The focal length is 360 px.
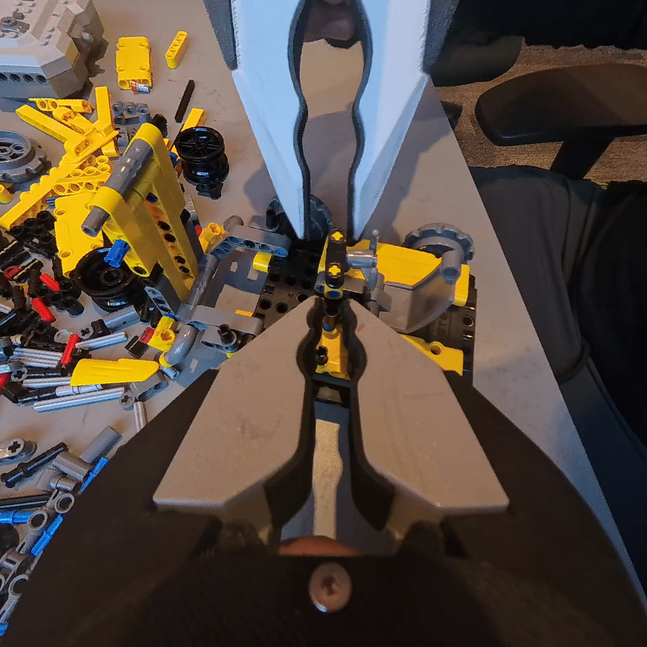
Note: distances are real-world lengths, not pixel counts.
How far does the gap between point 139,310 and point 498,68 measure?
38.29 inches

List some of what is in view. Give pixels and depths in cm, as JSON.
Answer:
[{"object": "rigid yellow model", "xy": [411, 274], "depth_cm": 17.1}, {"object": "small black connector", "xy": [334, 265], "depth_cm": 13.6}]

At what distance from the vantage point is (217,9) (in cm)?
12.5

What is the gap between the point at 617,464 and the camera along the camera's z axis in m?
0.259

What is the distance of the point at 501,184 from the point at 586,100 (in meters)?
0.118

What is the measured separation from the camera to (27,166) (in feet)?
0.758

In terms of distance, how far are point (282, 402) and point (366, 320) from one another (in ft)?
0.143

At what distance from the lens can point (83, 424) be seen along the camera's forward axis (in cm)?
17.2

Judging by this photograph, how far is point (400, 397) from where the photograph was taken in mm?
85

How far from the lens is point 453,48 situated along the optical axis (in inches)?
30.07

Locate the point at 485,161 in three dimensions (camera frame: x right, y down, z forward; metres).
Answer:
(0.578, -0.569, 1.285)

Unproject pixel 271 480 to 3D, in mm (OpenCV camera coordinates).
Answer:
(-10, 30, 67)

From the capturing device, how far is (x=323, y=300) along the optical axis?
0.428ft

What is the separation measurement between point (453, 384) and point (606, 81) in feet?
1.627

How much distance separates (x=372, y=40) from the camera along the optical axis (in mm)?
127
